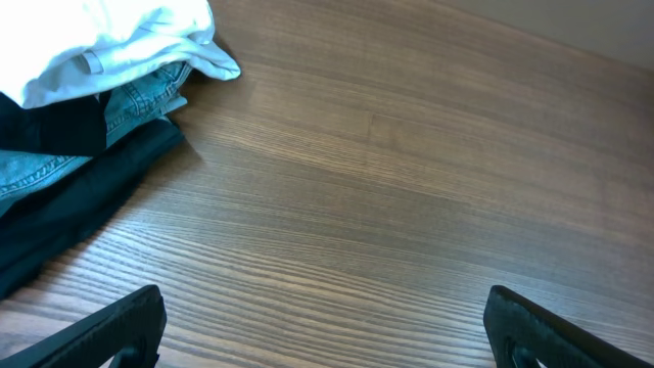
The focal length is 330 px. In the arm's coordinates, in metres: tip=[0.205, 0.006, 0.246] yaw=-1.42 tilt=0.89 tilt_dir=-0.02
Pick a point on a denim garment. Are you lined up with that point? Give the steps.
Denim garment: at (138, 102)
Spot straight below the gripper: (271, 321)
Offset right in the picture ≈ -0.150 m
Offset up in the picture ≈ 0.198 m
Picture right, in the arm's axes = (cos(yaw), sin(yaw)) = (cos(-1.42), sin(-1.42)) = (0.150, -0.989)
Picture up, in the arm's axes = (-sin(yaw), cos(yaw)) = (0.989, 0.150)
Move = offset right × picture right + offset up × picture up = -0.150 × (0.150, -0.989) + 0.198 × (0.989, 0.150) = (0.173, 0.178) m
New position = tip + move = (0.205, 0.006) + (0.173, 0.178) = (0.378, 0.184) m
Length of the move = √(0.173² + 0.178²) = 0.248 m
Lined up (within 0.02 m)? 0.248 ≥ 0.02, so no
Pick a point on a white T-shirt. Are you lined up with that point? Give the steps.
White T-shirt: at (134, 41)
Spot straight below the gripper: (271, 321)
Offset right in the picture ≈ -0.149 m
Offset up in the picture ≈ 0.234 m
Picture right, in the arm's axes = (cos(yaw), sin(yaw)) = (cos(-1.42), sin(-1.42)) = (0.150, -0.989)
Picture up, in the arm's axes = (-sin(yaw), cos(yaw)) = (0.989, 0.150)
Move = offset right × picture right + offset up × picture up = -0.149 × (0.150, -0.989) + 0.234 × (0.989, 0.150) = (0.209, 0.182) m
New position = tip + move = (0.205, 0.006) + (0.209, 0.182) = (0.414, 0.188) m
Length of the move = √(0.209² + 0.182²) = 0.277 m
Lined up (within 0.02 m)? 0.277 ≥ 0.02, so no
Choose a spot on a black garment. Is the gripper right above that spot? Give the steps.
Black garment: at (71, 194)
Spot straight below the gripper: (271, 321)
Offset right in the picture ≈ -0.193 m
Offset up in the picture ≈ 0.105 m
Picture right, in the arm's axes = (cos(yaw), sin(yaw)) = (cos(-1.42), sin(-1.42)) = (0.150, -0.989)
Picture up, in the arm's axes = (-sin(yaw), cos(yaw)) = (0.989, 0.150)
Move = offset right × picture right + offset up × picture up = -0.193 × (0.150, -0.989) + 0.105 × (0.989, 0.150) = (0.075, 0.207) m
New position = tip + move = (0.205, 0.006) + (0.075, 0.207) = (0.280, 0.213) m
Length of the move = √(0.075² + 0.207²) = 0.220 m
Lined up (within 0.02 m)? 0.220 ≥ 0.02, so no
